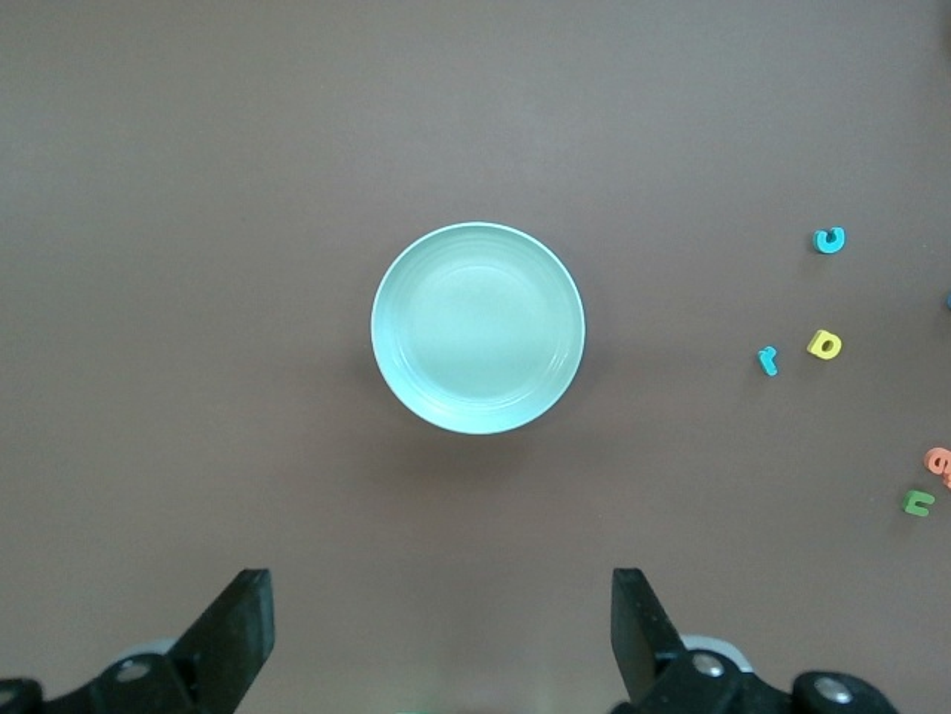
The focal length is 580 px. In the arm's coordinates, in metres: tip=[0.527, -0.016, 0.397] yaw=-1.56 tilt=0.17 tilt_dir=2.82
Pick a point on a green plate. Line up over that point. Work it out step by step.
Green plate: pixel (476, 326)
Going straight down, the gripper lands at: (493, 324)
Error right in the picture: about -0.016 m
Error up in the picture: about -0.002 m
Picture right, in the arm's axes = (cos(yaw), sin(yaw)) = (cos(-1.56), sin(-1.56)) = (0.011, -1.000)
Picture up, in the arm's axes = (-sin(yaw), cos(yaw)) = (1.000, 0.011)
Move = error right * picture right + error up * picture up = -0.016 * (0.011, -1.000) + (-0.002) * (1.000, 0.011) = (-0.002, 0.016) m
New position = tip + move = (0.527, -0.016) + (-0.002, 0.016) = (0.525, 0.000) m
Distance to move = sqrt((-0.002)^2 + 0.016^2) = 0.016 m
Lined up to begin with (within 0.02 m)? 0.016 < 0.02, so yes
